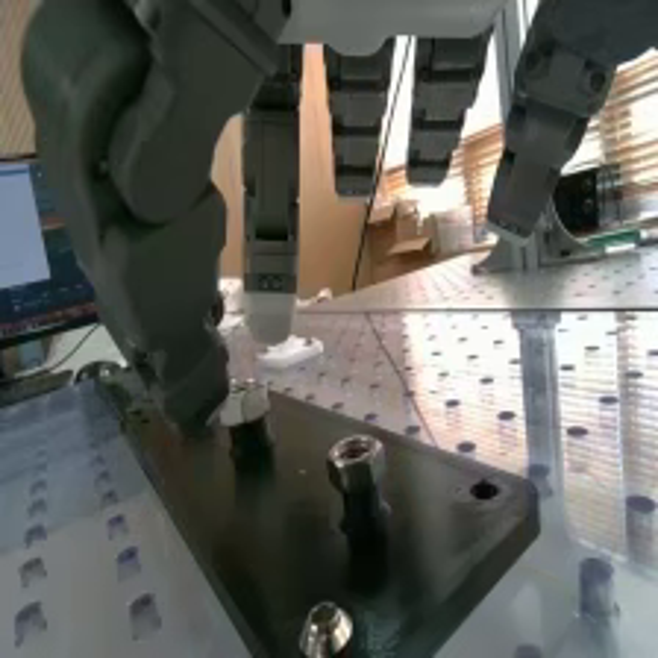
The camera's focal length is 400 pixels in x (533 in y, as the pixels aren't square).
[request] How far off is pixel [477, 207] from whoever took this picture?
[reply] 285.1 centimeters.
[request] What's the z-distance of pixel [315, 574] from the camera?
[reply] 8.7 centimeters.
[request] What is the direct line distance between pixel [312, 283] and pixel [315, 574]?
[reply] 310.4 centimeters.
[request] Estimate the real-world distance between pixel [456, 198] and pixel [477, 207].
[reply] 17.0 centimeters.
